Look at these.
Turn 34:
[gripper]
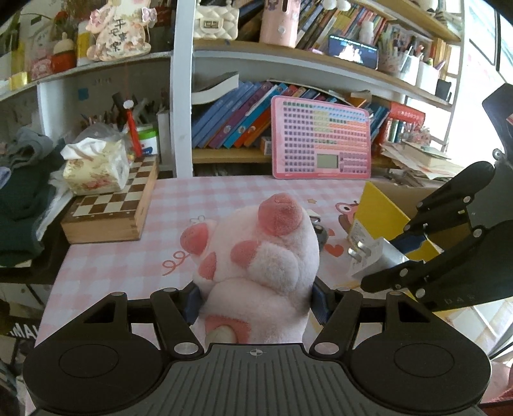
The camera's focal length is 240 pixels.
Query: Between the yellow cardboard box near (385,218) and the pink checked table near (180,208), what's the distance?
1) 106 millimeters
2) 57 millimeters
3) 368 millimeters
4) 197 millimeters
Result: 3)
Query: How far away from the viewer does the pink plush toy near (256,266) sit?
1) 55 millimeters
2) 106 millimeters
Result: 2)
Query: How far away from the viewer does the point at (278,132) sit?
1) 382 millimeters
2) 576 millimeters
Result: 2)
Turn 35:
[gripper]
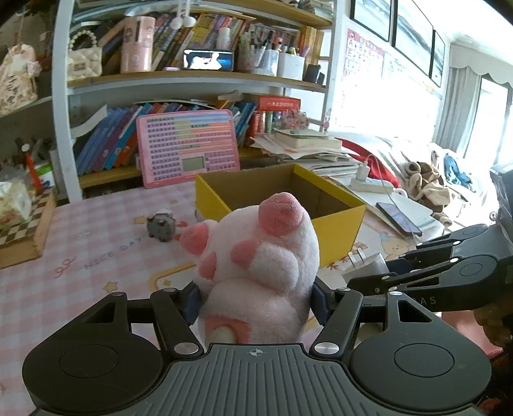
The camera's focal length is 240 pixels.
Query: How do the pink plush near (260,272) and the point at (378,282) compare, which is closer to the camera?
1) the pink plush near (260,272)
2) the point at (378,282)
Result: 1)
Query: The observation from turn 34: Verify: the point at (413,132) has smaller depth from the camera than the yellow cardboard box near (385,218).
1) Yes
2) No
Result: 2)
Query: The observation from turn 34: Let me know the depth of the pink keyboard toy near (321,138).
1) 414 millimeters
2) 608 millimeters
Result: 2)
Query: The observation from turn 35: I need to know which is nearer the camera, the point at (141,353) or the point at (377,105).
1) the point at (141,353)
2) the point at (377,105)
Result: 1)
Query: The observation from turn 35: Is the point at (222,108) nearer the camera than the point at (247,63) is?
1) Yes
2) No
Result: 2)
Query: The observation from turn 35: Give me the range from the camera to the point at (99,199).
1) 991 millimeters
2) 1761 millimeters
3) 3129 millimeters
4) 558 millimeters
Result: 4)
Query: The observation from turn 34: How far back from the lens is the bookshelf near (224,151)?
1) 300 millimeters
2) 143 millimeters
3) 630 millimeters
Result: 3)
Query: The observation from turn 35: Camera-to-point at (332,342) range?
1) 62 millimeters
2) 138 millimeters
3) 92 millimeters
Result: 1)
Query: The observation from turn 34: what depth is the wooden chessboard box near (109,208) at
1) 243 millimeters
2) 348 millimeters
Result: 2)
